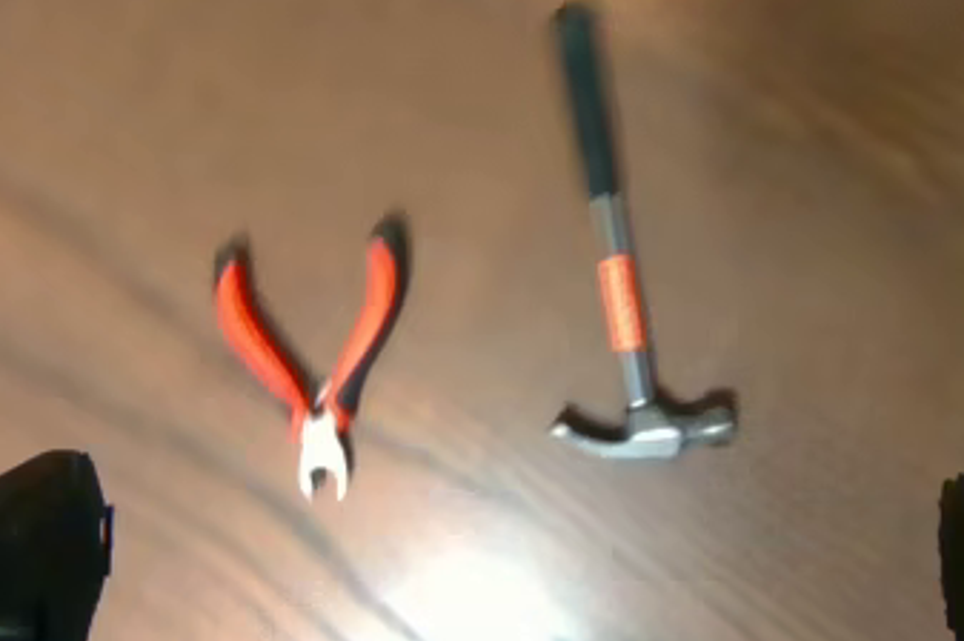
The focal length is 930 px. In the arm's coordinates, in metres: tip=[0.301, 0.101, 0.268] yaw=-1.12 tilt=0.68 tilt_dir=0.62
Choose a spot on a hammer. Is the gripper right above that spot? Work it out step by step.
Hammer: pixel (670, 424)
Where the gripper would land: (619, 414)
Offset right in the picture ≈ 0.019 m
Offset up in the picture ≈ -0.004 m
Picture right, in the arm's axes = (cos(yaw), sin(yaw)) = (cos(-1.12), sin(-1.12)) = (0.436, -0.900)
Picture up, in the arm's axes = (-sin(yaw), cos(yaw)) = (0.900, 0.436)
Move = offset right · picture right + offset up · picture up = 0.019 · (0.436, -0.900) + (-0.004) · (0.900, 0.436) = (0.005, -0.019) m
Goal = tip + move = (0.301, 0.101) + (0.005, -0.019) = (0.306, 0.082) m
Length of the move = √(0.005² + (-0.019)²) = 0.01965 m
Lined up (within 0.02 m)? 0.01965 < 0.02, so yes
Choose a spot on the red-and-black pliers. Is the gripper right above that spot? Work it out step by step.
Red-and-black pliers: pixel (321, 410)
Where the gripper would land: (619, 414)
Offset right in the picture ≈ -0.119 m
Offset up in the picture ≈ 0.000 m
Picture right, in the arm's axes = (cos(yaw), sin(yaw)) = (cos(-1.12), sin(-1.12)) = (0.436, -0.900)
Picture up, in the arm's axes = (-sin(yaw), cos(yaw)) = (0.900, 0.436)
Move = offset right · picture right + offset up · picture up = -0.119 · (0.436, -0.900) + 0.000 · (0.900, 0.436) = (-0.052, 0.107) m
Goal = tip + move = (0.301, 0.101) + (-0.052, 0.107) = (0.249, 0.208) m
Length of the move = √((-0.052)² + 0.107²) = 0.119 m
Lined up (within 0.02 m)? 0.119 ≥ 0.02, so no
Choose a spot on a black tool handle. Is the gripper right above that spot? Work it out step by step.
Black tool handle: pixel (573, 21)
Where the gripper would land: (619, 414)
Offset right in the picture ≈ -0.016 m
Offset up in the picture ≈ 0.159 m
Picture right, in the arm's axes = (cos(yaw), sin(yaw)) = (cos(-1.12), sin(-1.12)) = (0.436, -0.900)
Picture up, in the arm's axes = (-sin(yaw), cos(yaw)) = (0.900, 0.436)
Move = offset right · picture right + offset up · picture up = -0.016 · (0.436, -0.900) + 0.159 · (0.900, 0.436) = (0.136, 0.084) m
Goal = tip + move = (0.301, 0.101) + (0.136, 0.084) = (0.437, 0.185) m
Length of the move = √(0.136² + 0.084²) = 0.160 m
Lined up (within 0.02 m)? 0.160 ≥ 0.02, so no
